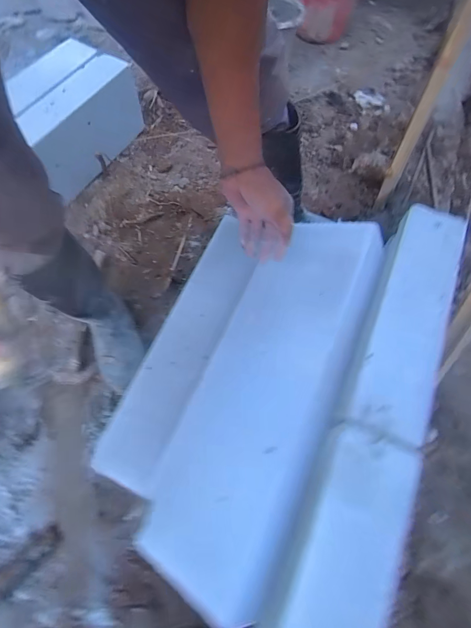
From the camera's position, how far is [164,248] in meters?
0.88

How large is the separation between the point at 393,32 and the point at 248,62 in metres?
1.39

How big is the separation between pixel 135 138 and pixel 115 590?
3.789 feet

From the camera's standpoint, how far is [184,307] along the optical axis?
2.283ft

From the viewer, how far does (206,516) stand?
1.506ft

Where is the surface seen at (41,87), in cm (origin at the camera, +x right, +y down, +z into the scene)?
(-50.1, -58.8, 85.1)

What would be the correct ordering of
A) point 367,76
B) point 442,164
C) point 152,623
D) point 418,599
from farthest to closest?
point 367,76 → point 442,164 → point 152,623 → point 418,599

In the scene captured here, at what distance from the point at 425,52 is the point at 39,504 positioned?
5.855 ft

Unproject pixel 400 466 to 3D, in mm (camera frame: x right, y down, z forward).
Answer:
(204, 187, 413)

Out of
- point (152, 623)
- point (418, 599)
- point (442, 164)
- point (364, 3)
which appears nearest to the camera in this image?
point (418, 599)

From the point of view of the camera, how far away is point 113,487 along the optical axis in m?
0.70

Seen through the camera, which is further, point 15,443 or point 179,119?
point 179,119

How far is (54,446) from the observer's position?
28.47 inches

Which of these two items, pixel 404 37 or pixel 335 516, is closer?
pixel 335 516

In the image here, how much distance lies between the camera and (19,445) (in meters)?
0.73

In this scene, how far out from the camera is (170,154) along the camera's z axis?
1.03 m

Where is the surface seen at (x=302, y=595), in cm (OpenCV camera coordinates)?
(7.6, 31.7, 38.2)

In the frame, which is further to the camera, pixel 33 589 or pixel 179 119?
pixel 179 119

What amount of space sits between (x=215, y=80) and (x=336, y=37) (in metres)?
1.24

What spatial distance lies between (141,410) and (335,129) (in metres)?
0.98

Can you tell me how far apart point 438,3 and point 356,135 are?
83.1 cm

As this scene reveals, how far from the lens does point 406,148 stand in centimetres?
76.7

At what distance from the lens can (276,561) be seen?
0.40 m
